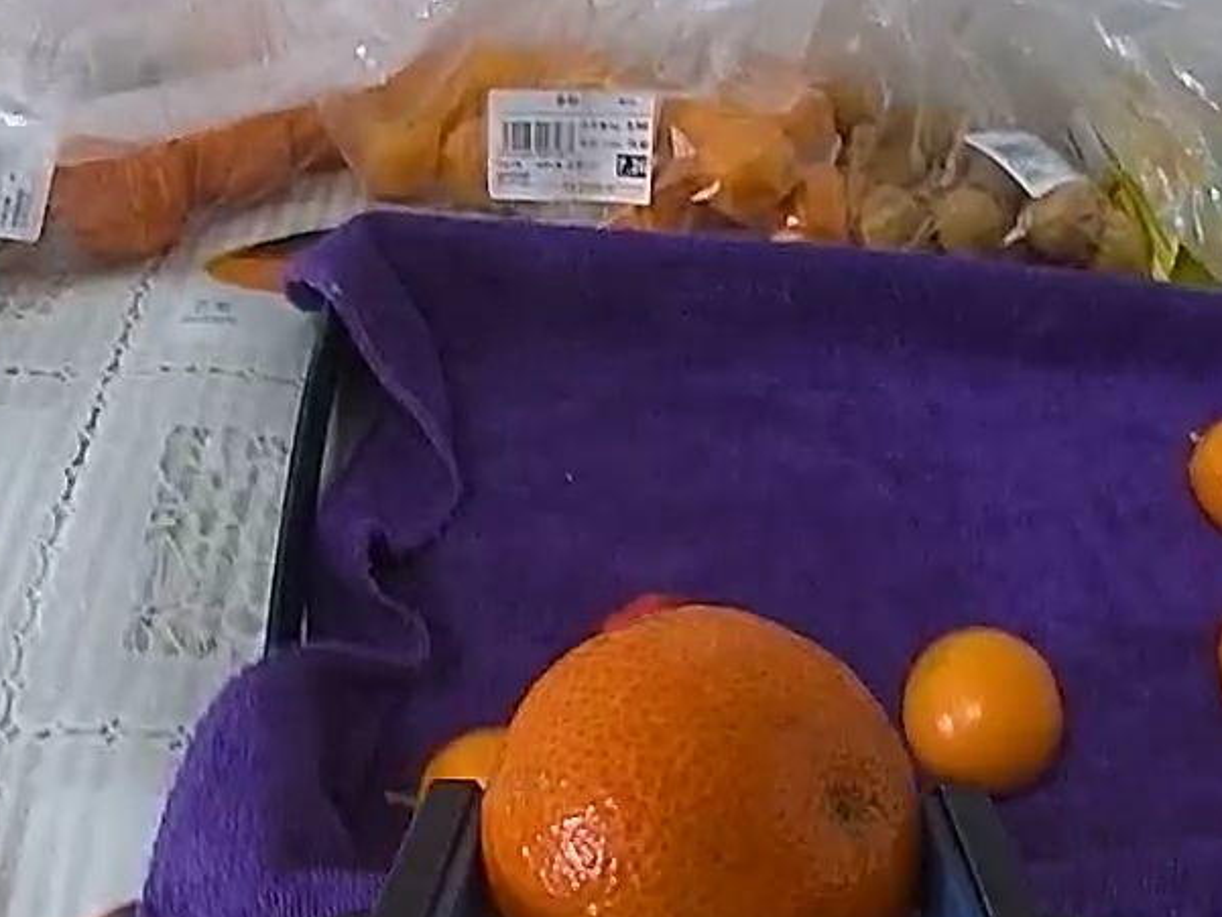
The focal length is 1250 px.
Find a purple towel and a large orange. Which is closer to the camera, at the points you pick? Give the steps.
Purple towel: pixel (867, 448), depth ≈ 33.7 cm
Large orange: pixel (698, 824), depth ≈ 9.9 cm
Compare the depths: 9.9 < 33.7
Closer: large orange
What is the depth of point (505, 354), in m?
0.336
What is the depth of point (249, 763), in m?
0.192
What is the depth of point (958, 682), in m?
0.245
